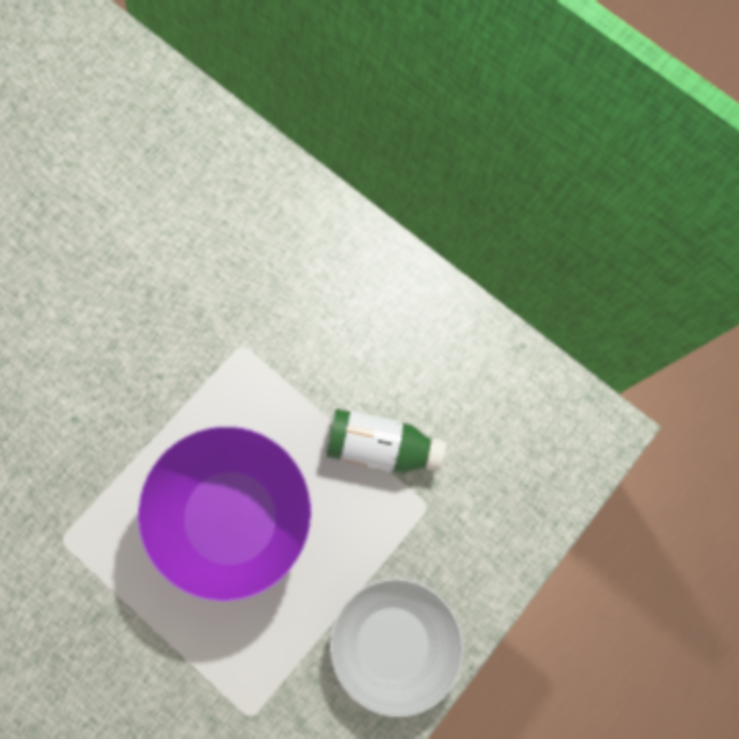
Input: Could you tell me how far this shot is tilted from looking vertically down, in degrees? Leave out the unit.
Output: 14
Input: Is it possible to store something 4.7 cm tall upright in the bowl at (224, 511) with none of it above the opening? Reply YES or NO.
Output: YES
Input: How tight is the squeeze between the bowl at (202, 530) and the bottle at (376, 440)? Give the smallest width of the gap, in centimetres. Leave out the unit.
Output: 3.9
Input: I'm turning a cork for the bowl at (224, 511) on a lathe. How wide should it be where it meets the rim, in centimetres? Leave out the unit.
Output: 15.2
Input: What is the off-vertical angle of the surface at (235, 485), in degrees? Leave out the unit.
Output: 89
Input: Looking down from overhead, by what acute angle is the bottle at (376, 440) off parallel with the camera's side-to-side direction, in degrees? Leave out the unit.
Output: 11
